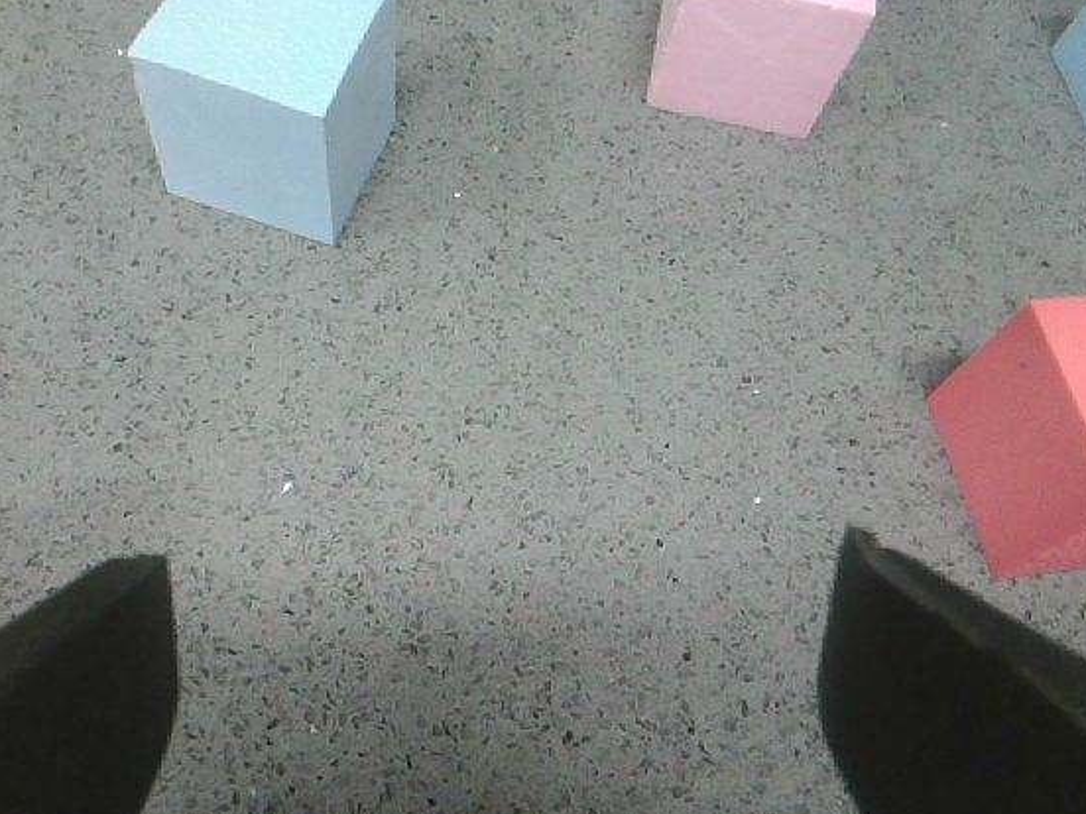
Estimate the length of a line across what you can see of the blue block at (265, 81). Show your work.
True size ≈ 8.8 cm
Opposite edges: (137, 41), (392, 122)
Apparent size = √((392 - 137)² + (122 - 41)²) = 268 px
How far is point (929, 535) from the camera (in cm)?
29.6
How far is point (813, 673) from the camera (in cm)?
27.2
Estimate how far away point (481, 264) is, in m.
0.327
